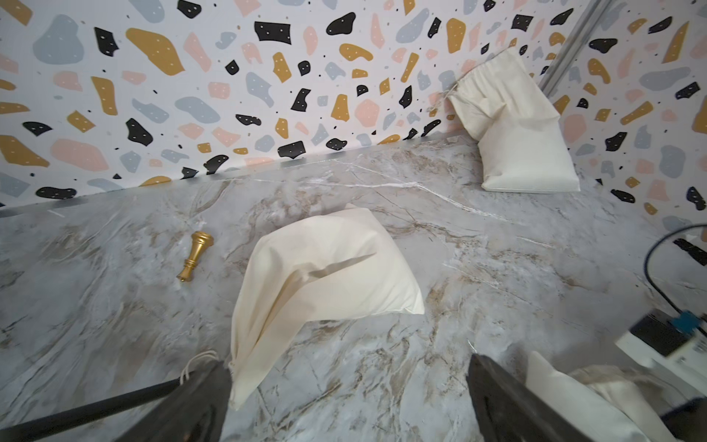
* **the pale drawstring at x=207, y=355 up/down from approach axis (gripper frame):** 16.8 cm down
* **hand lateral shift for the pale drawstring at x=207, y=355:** 16.8 cm to the left
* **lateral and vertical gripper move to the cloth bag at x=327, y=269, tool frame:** 2.4 cm to the left, then 7.6 cm down
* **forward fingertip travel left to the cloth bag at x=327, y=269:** 16.9 cm
